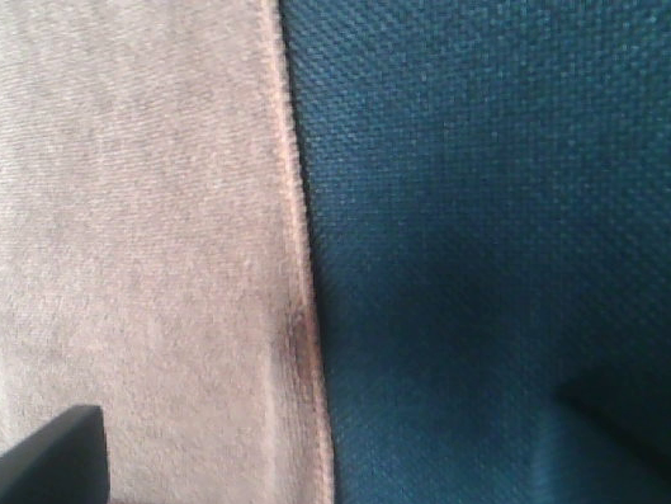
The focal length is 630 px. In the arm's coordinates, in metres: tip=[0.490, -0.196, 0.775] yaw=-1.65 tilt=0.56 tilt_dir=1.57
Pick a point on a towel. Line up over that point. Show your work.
Towel: at (102, 229)
Where the gripper would land: (380, 383)
Gap right in the picture ≈ -0.087 m
Gap up in the picture ≈ 0.020 m
Picture right, in the arm's axes = (cos(yaw), sin(yaw)) = (cos(-1.65), sin(-1.65)) = (-0.079, -0.997)
Picture up, in the arm's axes = (-sin(yaw), cos(yaw)) = (0.997, -0.079)
Move = gap right × picture right + gap up × picture up = -0.087 × (-0.079, -0.997) + 0.020 × (0.997, -0.079) = (0.027, 0.085) m
Goal = tip + move = (0.490, -0.196) + (0.027, 0.085) = (0.517, -0.111) m
Length of the move = √(0.027² + 0.085²) = 0.089 m
Lined up before the move (within 0.02 m)? 0.089 ≥ 0.02, so no
